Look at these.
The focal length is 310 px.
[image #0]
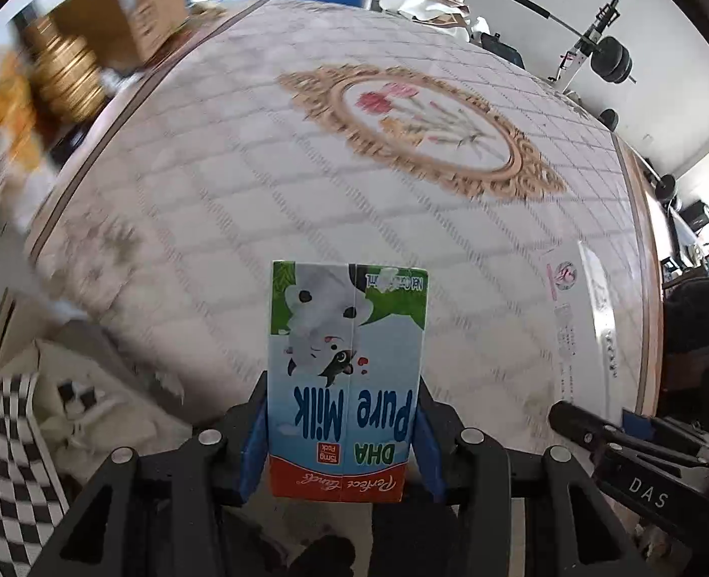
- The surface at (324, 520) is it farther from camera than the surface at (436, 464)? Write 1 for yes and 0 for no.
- 1
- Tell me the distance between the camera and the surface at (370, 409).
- About 9.0 cm
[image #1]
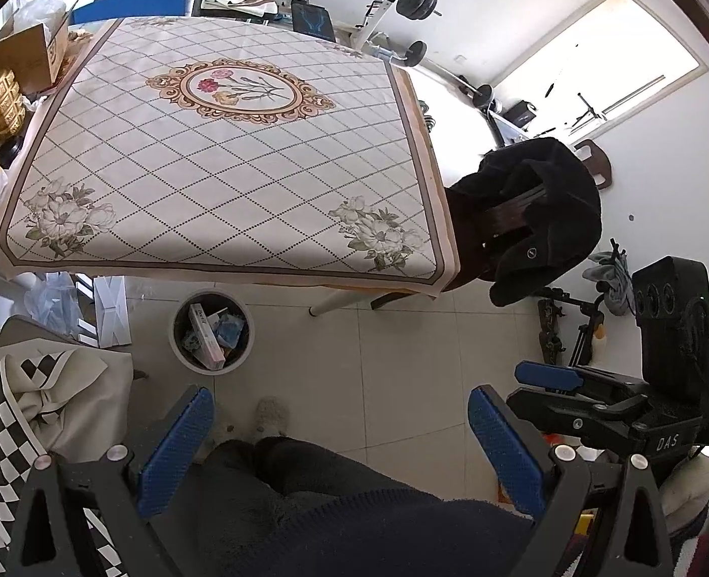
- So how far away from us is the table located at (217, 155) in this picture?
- About 40.1 cm
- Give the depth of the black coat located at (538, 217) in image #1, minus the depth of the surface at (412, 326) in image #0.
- 79.7 cm
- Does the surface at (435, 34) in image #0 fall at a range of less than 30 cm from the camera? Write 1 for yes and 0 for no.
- 0
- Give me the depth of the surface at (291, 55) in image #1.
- About 54.4 cm
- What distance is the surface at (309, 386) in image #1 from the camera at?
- About 112.5 cm
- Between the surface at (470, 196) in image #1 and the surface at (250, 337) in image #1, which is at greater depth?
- The surface at (470, 196) in image #1
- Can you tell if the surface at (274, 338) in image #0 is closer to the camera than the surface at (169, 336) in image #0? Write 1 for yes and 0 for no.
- 1
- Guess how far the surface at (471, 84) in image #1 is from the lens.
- About 241.1 cm
